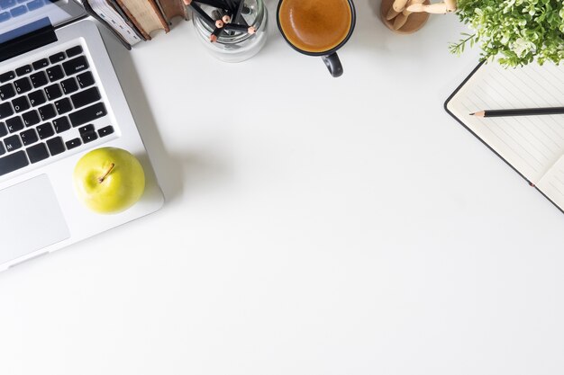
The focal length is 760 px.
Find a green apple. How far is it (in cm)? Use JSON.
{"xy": [109, 180], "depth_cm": 80.8}
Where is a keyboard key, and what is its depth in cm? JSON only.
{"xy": [87, 114], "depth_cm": 84.9}
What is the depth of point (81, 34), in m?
0.850
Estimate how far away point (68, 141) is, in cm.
85.1
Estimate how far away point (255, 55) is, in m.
0.879
